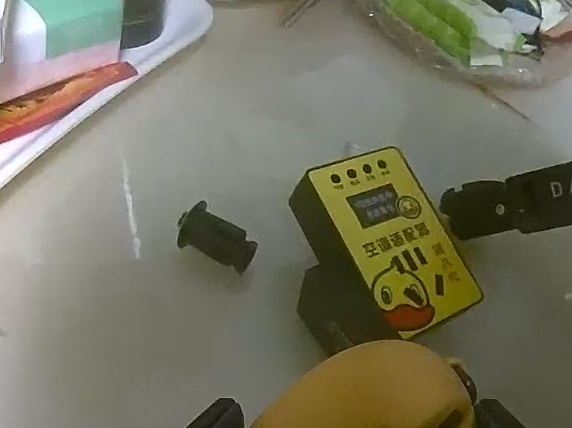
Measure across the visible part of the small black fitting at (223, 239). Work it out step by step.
True span ≈ 3.8 cm
Edges: (180, 218), (253, 254)
Span in the image = √((253 − 180)² + (254 − 218)²) = 81 px
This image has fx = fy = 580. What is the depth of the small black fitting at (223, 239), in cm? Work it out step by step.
Depth = focal length × true span ÷ span in the image = 580 × 3.8 ÷ 81 = 27.2 cm
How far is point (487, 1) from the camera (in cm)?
46.2
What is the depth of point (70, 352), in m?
0.23
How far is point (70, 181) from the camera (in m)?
0.28
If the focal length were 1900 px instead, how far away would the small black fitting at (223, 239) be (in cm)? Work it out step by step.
Depth = focal length × true span ÷ span in the image = 1900 × 3.8 ÷ 81 = 89.1 cm
